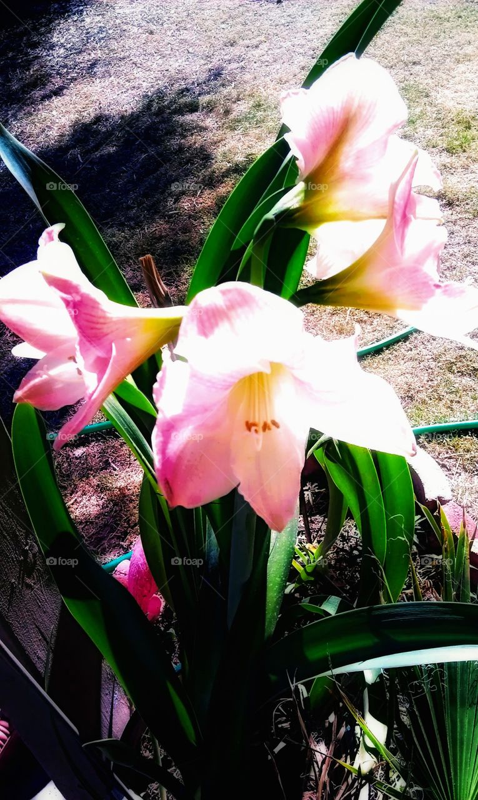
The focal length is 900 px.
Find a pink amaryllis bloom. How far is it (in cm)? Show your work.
Pixel: (260, 402)
Opposite edges: (160, 412), (392, 390)
Size in pixels = √((392 − 160)² + (412 − 390)²) = 233 px
Real size ≈ 13.3 cm
Distance from the camera = focal length × real size ÷ size in pixels = 900 × 13.3 ÷ 233 = 51.4 cm
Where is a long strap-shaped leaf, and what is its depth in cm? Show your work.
Pixel: (102, 596)
Opposite edges: (15, 410), (188, 759)
Size in pixels = √((188 − 15)² + (759 − 410)²) = 390 px
Real size ≈ 29.5 cm
Distance from the camera = focal length × real size ÷ size in pixels = 900 × 29.5 ÷ 390 = 68.1 cm
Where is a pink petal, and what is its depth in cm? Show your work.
Pixel: (108, 340)
Opposite edges: (60, 446), (117, 304)
Size in pixels = √((117 − 60)² + (446 − 304)²) = 153 px
Real size ≈ 8.8 cm
Distance from the camera = focal length × real size ÷ size in pixels = 900 × 8.8 ÷ 153 = 51.8 cm
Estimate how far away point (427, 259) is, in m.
0.545
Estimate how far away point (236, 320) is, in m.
0.478
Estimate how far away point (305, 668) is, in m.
0.690
